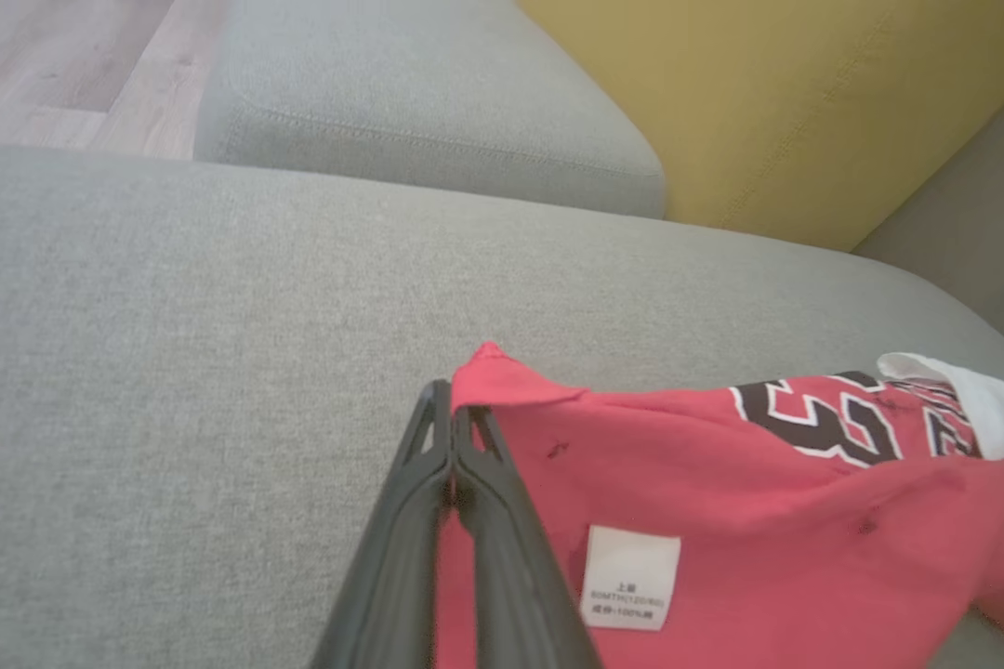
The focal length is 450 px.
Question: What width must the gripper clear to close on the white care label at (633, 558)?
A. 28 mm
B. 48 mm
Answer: A

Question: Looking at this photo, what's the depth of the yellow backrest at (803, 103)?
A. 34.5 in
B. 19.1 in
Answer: B

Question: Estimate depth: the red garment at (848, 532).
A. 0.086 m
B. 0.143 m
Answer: B

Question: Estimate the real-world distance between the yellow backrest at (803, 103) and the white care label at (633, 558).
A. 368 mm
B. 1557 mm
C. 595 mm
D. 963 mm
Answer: C

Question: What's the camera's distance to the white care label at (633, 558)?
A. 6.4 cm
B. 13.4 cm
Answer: B

